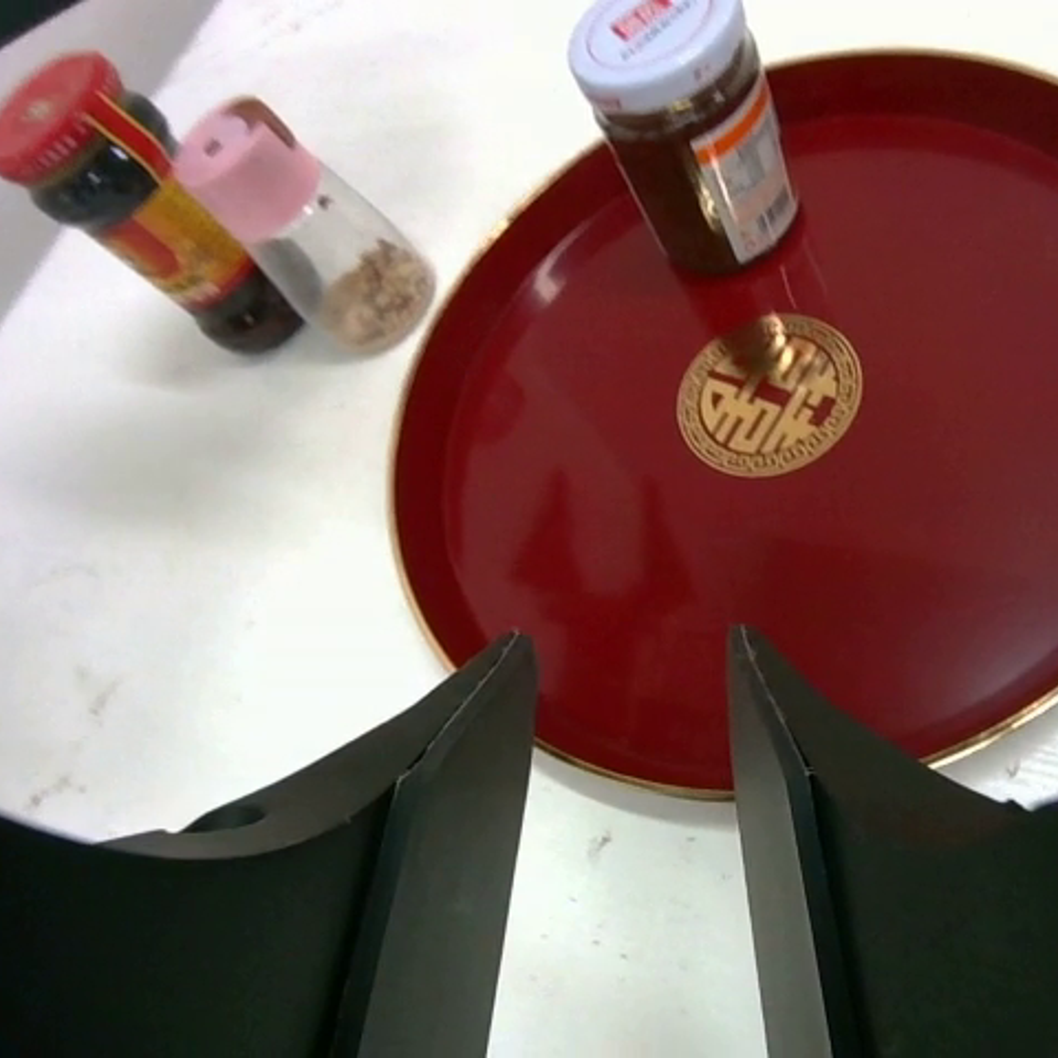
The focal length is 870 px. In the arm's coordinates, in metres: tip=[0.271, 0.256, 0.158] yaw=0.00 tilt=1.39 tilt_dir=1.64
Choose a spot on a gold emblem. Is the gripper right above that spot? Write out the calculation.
Gold emblem: at (770, 395)
Spot straight below the gripper: (808, 803)
Offset right in the picture ≈ 0.002 m
Offset up in the picture ≈ 0.147 m
Picture right, in the arm's axes = (cos(yaw), sin(yaw)) = (cos(0.00), sin(0.00)) = (1.000, 0.000)
Picture up, in the arm's axes = (-sin(yaw), cos(yaw)) = (0.000, 1.000)
Move = offset right * picture right + offset up * picture up = 0.002 * (1.000, 0.000) + 0.147 * (0.000, 1.000) = (0.002, 0.147) m
Target = tip + move = (0.271, 0.256) + (0.002, 0.147) = (0.273, 0.403) m
Length of the move = sqrt(0.002^2 + 0.147^2) = 0.147 m
Lined up (within 0.02 m)? 0.147 >= 0.02, so no
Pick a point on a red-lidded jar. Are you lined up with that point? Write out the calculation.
Red-lidded jar: at (84, 142)
Spot straight below the gripper: (808, 803)
Offset right in the picture ≈ -0.237 m
Offset up in the picture ≈ 0.251 m
Picture right, in the arm's axes = (cos(yaw), sin(yaw)) = (cos(0.00), sin(0.00)) = (1.000, 0.000)
Picture up, in the arm's axes = (-sin(yaw), cos(yaw)) = (0.000, 1.000)
Move = offset right * picture right + offset up * picture up = -0.237 * (1.000, 0.000) + 0.251 * (0.000, 1.000) = (-0.237, 0.251) m
Target = tip + move = (0.271, 0.256) + (-0.237, 0.251) = (0.034, 0.507) m
Length of the move = sqrt((-0.237)^2 + 0.251^2) = 0.345 m
Lined up (within 0.02 m)? 0.345 >= 0.02, so no
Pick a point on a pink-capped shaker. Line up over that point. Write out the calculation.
Pink-capped shaker: at (325, 243)
Spot straight below the gripper: (808, 803)
Offset right in the picture ≈ -0.172 m
Offset up in the picture ≈ 0.236 m
Picture right, in the arm's axes = (cos(yaw), sin(yaw)) = (cos(0.00), sin(0.00)) = (1.000, 0.000)
Picture up, in the arm's axes = (-sin(yaw), cos(yaw)) = (0.000, 1.000)
Move = offset right * picture right + offset up * picture up = -0.172 * (1.000, 0.000) + 0.236 * (0.000, 1.000) = (-0.172, 0.236) m
Target = tip + move = (0.271, 0.256) + (-0.172, 0.236) = (0.099, 0.492) m
Length of the move = sqrt((-0.172)^2 + 0.236^2) = 0.292 m
Lined up to begin with (within 0.02 m)? 0.292 >= 0.02, so no
